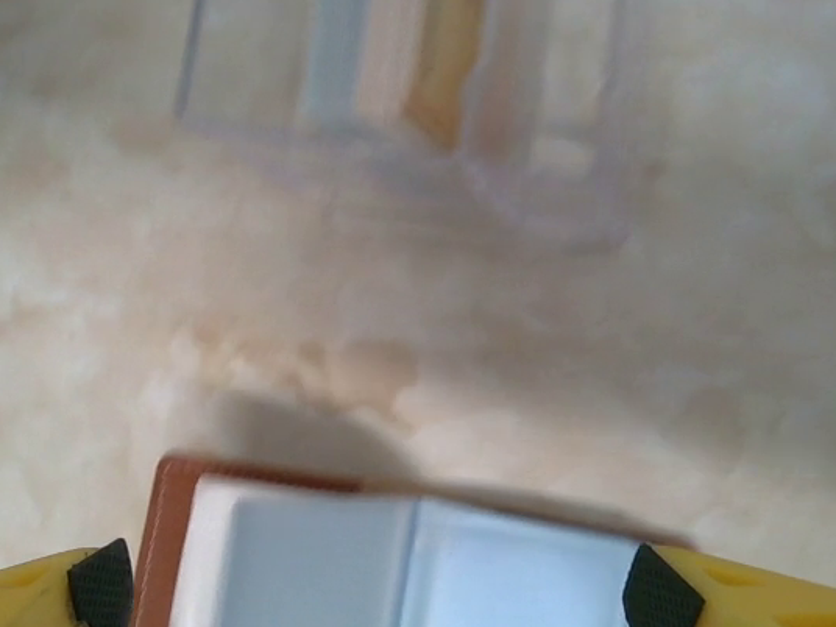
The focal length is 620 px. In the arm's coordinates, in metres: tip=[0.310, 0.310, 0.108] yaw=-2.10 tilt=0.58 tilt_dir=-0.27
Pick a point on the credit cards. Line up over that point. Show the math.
Credit cards: at (437, 52)
Going straight down, the gripper lands at: (426, 494)
Gap right in the picture: about 0.009 m
Gap up in the picture: about 0.105 m
Picture right, in the arm's axes = (cos(yaw), sin(yaw)) = (cos(-2.10), sin(-2.10)) = (-0.505, -0.863)
Picture up, in the arm's axes = (-sin(yaw), cos(yaw)) = (0.863, -0.505)
Move = gap right * picture right + gap up * picture up = 0.009 * (-0.505, -0.863) + 0.105 * (0.863, -0.505) = (0.086, -0.061) m
Goal = tip + move = (0.310, 0.310) + (0.086, -0.061) = (0.396, 0.249) m
Length of the move = sqrt(0.086^2 + (-0.061)^2) = 0.105 m
Lined up to begin with (within 0.02 m)? 0.105 >= 0.02, so no
